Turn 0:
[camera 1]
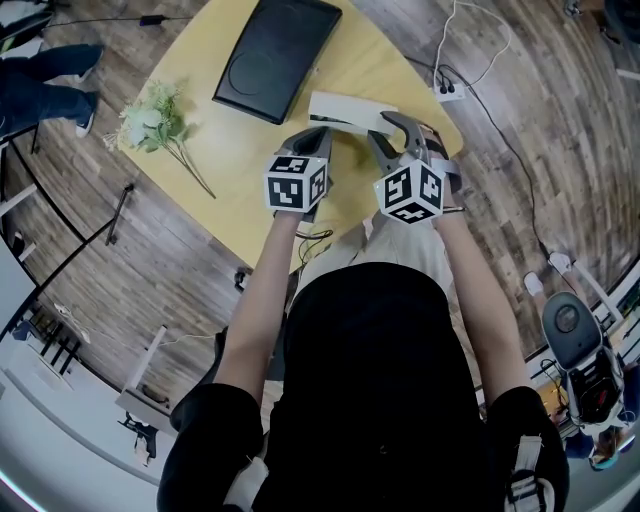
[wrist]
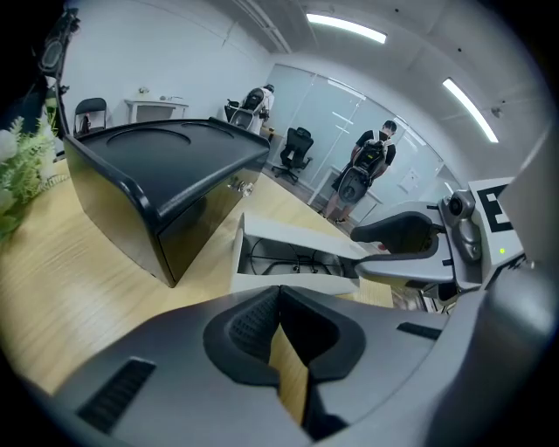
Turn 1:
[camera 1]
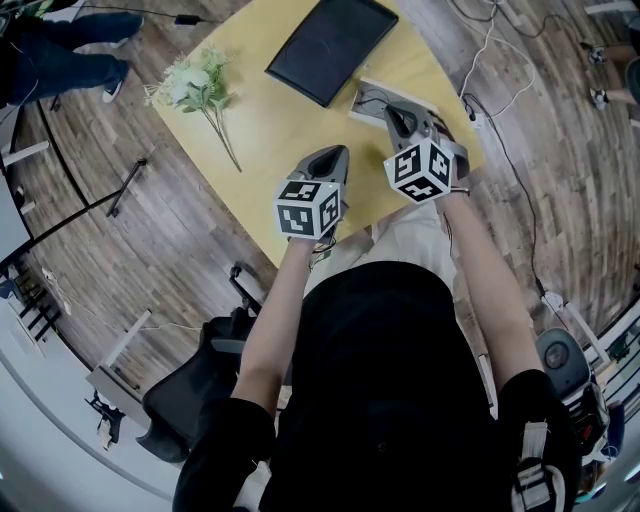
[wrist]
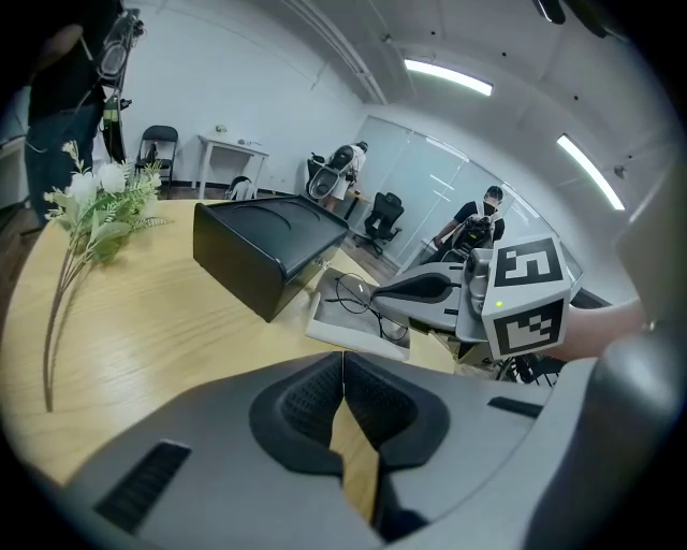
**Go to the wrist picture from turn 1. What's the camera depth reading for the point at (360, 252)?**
273.8 centimetres

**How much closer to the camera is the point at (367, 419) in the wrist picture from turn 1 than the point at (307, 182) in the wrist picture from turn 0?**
300.4 centimetres

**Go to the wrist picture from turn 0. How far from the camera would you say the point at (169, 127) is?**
11.9 centimetres

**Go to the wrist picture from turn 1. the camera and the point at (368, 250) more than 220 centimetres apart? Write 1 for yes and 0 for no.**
1

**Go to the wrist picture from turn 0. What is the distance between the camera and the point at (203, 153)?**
10.5 centimetres

